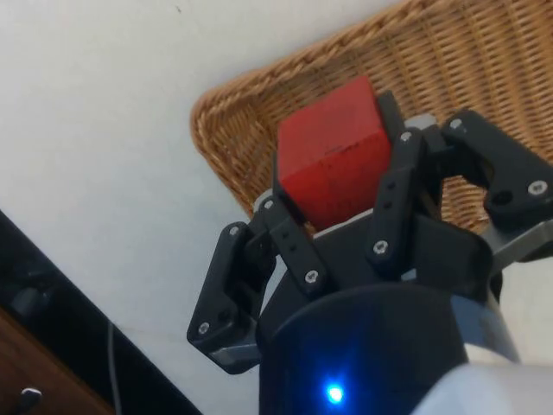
In this picture, how far from the camera is the basket at (251, 122)?
(A) 16.0in
(B) 32.3in
Answer: (A)
Depth to the spot at (72, 149), please.
(A) 10.8in
(B) 18.9in
Answer: (B)
Estimate how far from the lens the spot at (30, 110) is.
(A) 9.9in
(B) 18.1in
Answer: (B)
Compute the depth of the spot at (157, 367) in camera coordinates.
(A) 27.4in
(B) 13.3in
(C) 6.5in
(D) 56.4in
Answer: (A)
Could you tell me how far apart the spot at (29, 143) and the basket at (251, 122) really are?
(A) 0.9in
(B) 1.9in
(C) 4.0in
(D) 8.7in
Answer: (D)
So how far is the spot at (157, 367) from the spot at (180, 87)?
(A) 28.3in
(B) 16.4in
Answer: (B)
quick check: the spot at (29, 143) or the spot at (417, 41) closer to cam?
(A) the spot at (417, 41)
(B) the spot at (29, 143)
Answer: (A)
Let me know the depth of the spot at (180, 87).
(A) 28.6in
(B) 16.6in
Answer: (B)
